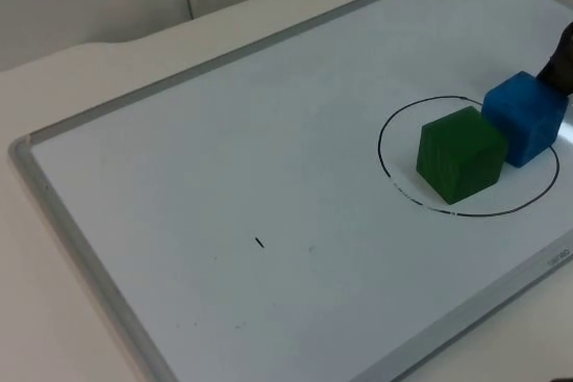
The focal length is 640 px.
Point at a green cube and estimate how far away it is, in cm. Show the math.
Location: (462, 149)
Edge pixels: (418, 173), (503, 135)
Size in pixels = sqrt((503 - 418)^2 + (173 - 135)^2) = 93 px
Actual size ≈ 7.4 cm
Distance from the camera = focal length * actual size / size in pixels = 640 * 7.4 / 93 = 50.9 cm
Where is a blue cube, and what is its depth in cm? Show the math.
Location: (524, 107)
Edge pixels: (506, 80), (548, 147)
Size in pixels = sqrt((548 - 506)^2 + (147 - 80)^2) = 79 px
Actual size ≈ 6.7 cm
Distance from the camera = focal length * actual size / size in pixels = 640 * 6.7 / 79 = 54.3 cm
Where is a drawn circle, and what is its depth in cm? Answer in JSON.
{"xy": [456, 209], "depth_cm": 51.6}
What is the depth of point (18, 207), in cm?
53.2
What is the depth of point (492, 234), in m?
0.50
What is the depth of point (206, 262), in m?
0.49
